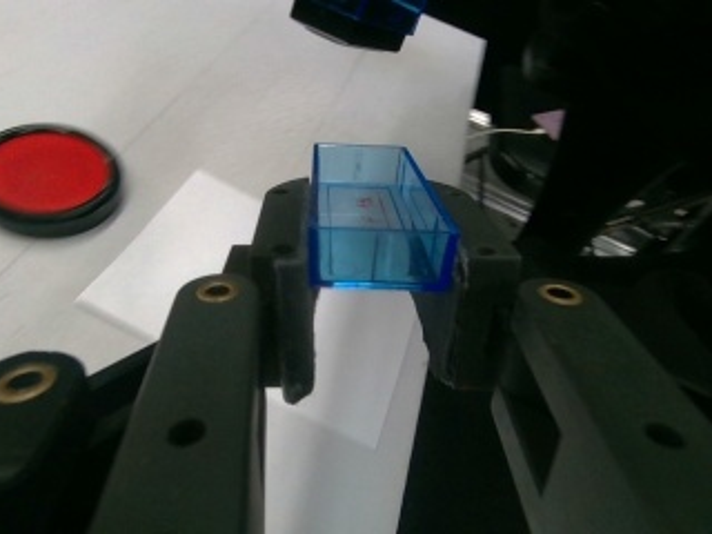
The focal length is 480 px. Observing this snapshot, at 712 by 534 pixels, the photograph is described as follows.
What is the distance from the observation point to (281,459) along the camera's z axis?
19.9cm

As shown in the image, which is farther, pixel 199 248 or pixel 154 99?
pixel 154 99

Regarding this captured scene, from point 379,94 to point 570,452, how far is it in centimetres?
36.9

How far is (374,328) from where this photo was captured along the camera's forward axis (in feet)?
0.837

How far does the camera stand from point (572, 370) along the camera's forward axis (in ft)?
0.207

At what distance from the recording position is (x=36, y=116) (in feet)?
0.860

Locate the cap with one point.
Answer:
(374, 216)

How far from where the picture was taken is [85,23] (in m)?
0.324

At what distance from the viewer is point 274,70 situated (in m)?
0.363

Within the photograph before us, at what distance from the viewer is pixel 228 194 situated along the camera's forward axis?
0.903 feet

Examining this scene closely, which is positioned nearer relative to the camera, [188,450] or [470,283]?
[188,450]

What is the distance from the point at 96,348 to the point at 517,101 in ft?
3.109

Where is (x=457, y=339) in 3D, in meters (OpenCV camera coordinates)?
(0.019, 0.013, 0.090)

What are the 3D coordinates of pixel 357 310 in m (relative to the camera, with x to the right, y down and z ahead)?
(0.000, 0.023, 0.258)

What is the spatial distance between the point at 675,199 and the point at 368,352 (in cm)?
81.4

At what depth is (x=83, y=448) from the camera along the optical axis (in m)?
0.059

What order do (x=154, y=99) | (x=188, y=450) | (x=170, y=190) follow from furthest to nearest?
(x=154, y=99)
(x=170, y=190)
(x=188, y=450)

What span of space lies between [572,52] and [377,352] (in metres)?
0.279
